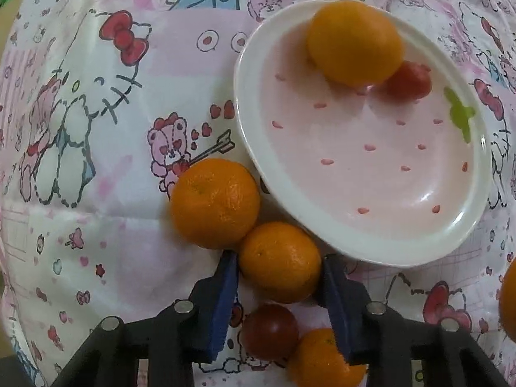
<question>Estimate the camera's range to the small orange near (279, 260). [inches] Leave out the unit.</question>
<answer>4.2</answer>
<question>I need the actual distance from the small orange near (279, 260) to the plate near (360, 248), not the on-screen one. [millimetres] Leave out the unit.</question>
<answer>44</answer>
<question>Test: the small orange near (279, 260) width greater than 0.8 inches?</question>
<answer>yep</answer>
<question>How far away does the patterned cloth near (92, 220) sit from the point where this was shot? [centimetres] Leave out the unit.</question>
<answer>10.6</answer>
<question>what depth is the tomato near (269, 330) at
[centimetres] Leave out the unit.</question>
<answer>11.3</answer>
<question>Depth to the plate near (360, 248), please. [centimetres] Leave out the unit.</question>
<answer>12.2</answer>
